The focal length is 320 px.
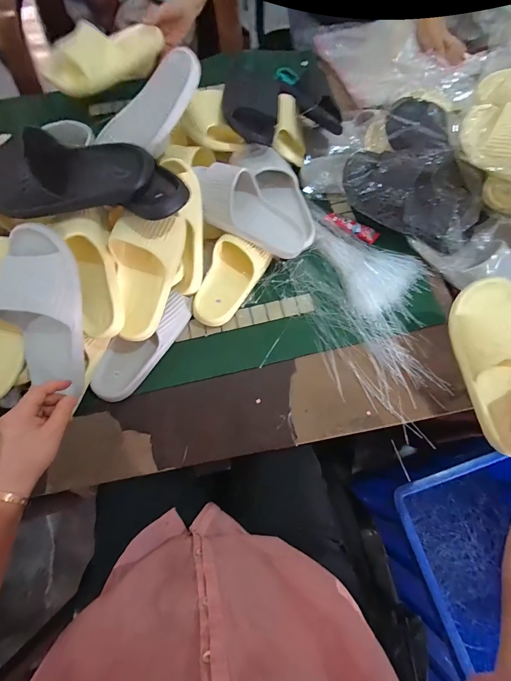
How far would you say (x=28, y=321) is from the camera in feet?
1.532

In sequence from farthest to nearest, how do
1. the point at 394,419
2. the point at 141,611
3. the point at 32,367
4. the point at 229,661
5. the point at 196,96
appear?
1. the point at 196,96
2. the point at 394,419
3. the point at 32,367
4. the point at 141,611
5. the point at 229,661

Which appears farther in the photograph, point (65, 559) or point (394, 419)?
point (65, 559)

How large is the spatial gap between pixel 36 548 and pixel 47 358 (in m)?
0.813

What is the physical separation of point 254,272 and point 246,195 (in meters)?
0.148

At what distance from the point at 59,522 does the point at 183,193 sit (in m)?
1.057

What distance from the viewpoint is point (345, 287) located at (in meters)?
0.624

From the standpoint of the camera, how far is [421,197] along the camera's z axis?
579 mm

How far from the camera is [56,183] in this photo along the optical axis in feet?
1.549

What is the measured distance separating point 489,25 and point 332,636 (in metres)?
1.662

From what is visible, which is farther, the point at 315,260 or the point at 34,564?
the point at 34,564

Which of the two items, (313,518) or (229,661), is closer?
(229,661)

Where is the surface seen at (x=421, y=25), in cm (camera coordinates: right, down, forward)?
(49.1, -92.9, 94.2)

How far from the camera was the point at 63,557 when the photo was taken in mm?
965

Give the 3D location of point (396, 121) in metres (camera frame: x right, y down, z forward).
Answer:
(0.261, -0.405, 0.590)

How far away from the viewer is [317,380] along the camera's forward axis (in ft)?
1.882

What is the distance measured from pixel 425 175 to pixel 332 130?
260 millimetres

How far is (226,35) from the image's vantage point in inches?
36.20

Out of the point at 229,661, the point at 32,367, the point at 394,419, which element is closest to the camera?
the point at 229,661

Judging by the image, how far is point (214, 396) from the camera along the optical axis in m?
0.571

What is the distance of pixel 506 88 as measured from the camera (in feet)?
1.823

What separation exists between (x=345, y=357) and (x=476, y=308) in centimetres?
21.3

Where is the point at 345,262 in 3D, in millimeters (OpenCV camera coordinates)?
(179, -157, 639)
